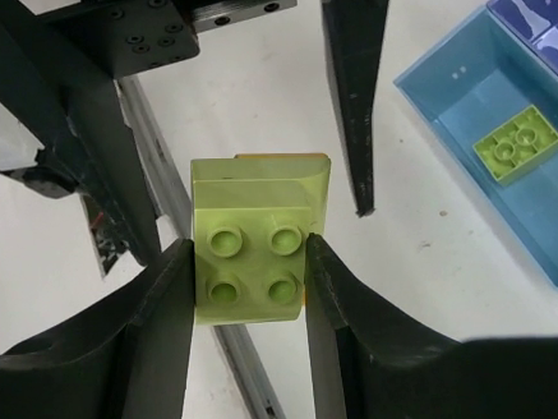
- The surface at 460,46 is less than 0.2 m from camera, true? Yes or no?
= no
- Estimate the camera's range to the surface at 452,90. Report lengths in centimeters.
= 37.2
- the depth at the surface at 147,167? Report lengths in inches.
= 23.5
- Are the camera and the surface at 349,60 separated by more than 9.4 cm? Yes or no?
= yes
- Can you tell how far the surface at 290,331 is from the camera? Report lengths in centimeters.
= 44.4
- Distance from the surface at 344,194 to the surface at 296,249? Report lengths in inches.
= 11.8
